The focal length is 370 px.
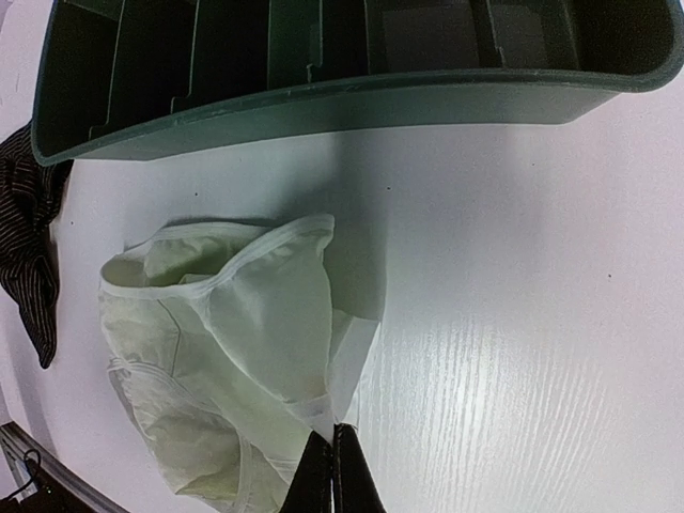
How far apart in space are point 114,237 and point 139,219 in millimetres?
34

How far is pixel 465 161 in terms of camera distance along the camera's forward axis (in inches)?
6.59

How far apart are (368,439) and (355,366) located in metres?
0.050

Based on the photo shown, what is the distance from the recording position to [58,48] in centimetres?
15.9

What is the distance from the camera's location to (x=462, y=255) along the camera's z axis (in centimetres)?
17.3

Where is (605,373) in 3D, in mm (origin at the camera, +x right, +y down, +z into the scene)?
(143, 61, 151)

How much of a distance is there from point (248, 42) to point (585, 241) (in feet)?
0.657

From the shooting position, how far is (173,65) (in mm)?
193

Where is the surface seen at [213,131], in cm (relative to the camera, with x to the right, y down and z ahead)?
(-5.4, -5.5, 15.0)

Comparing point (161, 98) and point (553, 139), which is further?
point (161, 98)

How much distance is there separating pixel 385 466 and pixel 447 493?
0.142 feet

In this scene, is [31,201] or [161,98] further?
[31,201]

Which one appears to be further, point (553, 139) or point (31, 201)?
point (31, 201)

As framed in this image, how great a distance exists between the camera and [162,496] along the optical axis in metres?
0.279

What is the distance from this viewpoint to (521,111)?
123 mm

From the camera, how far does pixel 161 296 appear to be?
177mm

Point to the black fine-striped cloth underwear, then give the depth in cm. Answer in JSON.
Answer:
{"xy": [27, 235], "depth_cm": 26.4}

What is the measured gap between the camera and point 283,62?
18.7 centimetres
